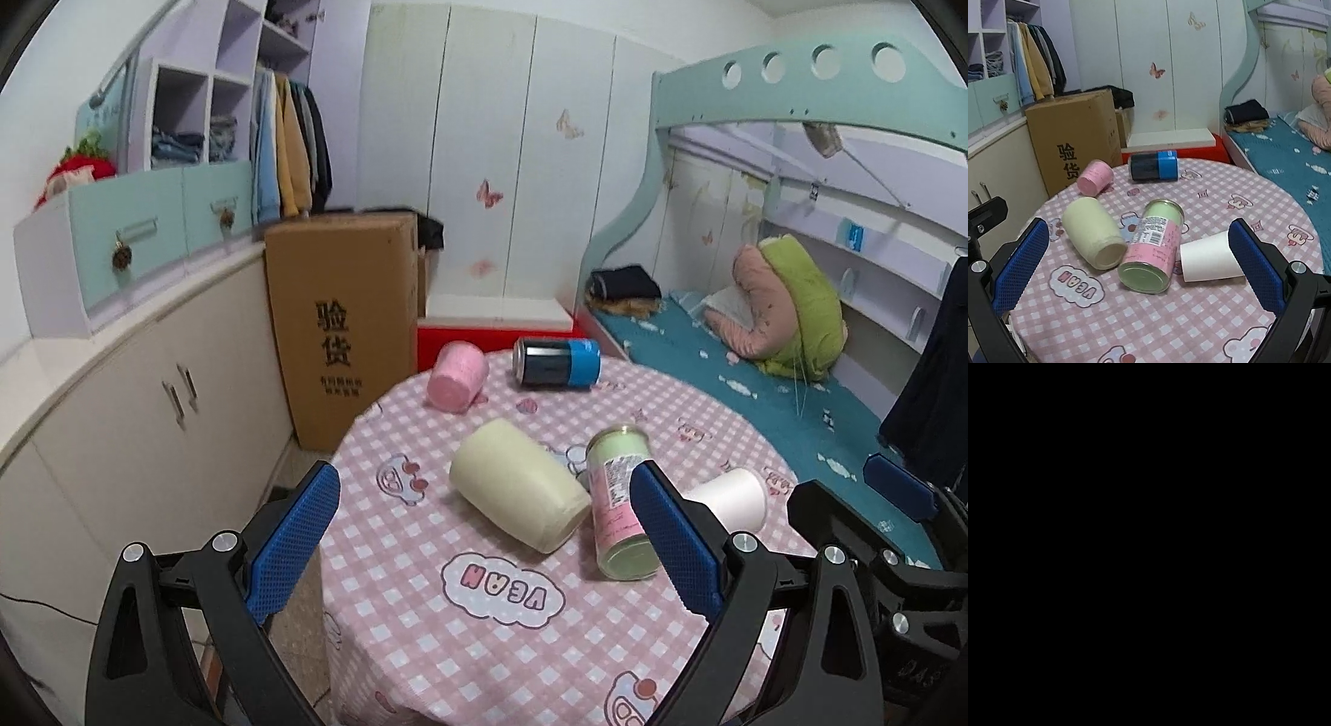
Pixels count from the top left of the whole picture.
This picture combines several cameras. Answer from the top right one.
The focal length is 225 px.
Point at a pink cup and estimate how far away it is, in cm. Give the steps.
Position in the image: (1096, 177)
Opposite edges: (1080, 193), (1108, 165)
Span in the image = √((1108 − 1080)² + (193 − 165)²) = 40 px
True span ≈ 9.2 cm
Depth = focal length × true span / span in the image = 225 × 9.2 / 40 = 51.8 cm
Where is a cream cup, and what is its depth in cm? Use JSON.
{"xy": [1092, 236], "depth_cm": 29.6}
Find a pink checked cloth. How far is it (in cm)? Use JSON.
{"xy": [1155, 327], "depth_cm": 21.4}
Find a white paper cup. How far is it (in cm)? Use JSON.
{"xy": [1206, 257], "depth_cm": 25.0}
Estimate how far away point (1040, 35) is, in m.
1.341
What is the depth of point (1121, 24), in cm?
153.7
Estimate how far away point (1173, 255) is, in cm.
27.3
